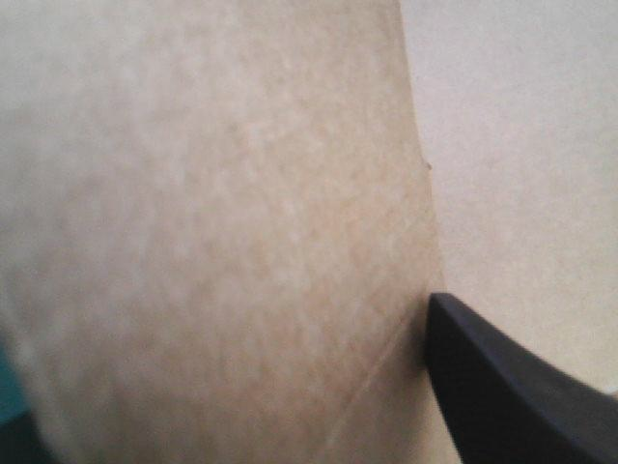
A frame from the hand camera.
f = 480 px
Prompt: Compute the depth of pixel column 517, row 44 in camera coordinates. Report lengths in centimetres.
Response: about 16.0 cm

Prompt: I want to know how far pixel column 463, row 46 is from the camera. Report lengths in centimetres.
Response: about 15.9 cm

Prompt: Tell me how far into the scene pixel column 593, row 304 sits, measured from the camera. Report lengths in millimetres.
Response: about 181 mm

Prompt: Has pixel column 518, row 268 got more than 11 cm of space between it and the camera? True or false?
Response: true

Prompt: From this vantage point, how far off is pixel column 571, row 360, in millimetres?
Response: about 184 mm

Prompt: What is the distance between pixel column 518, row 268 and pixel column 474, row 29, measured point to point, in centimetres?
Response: about 8.6 cm

